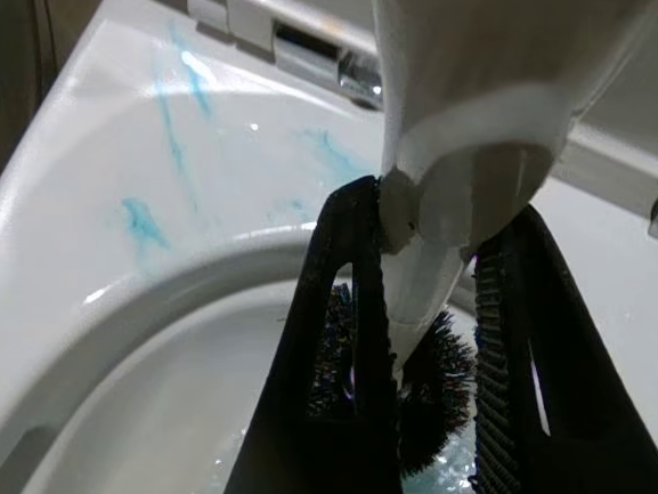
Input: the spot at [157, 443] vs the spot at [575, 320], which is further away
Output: The spot at [157, 443].
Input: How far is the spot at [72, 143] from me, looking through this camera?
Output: 31.6 cm.
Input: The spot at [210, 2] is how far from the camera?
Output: 30.1 cm.
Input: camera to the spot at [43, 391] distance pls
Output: 30.1 cm.
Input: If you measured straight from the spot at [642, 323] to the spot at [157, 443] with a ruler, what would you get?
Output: 25.0 cm.
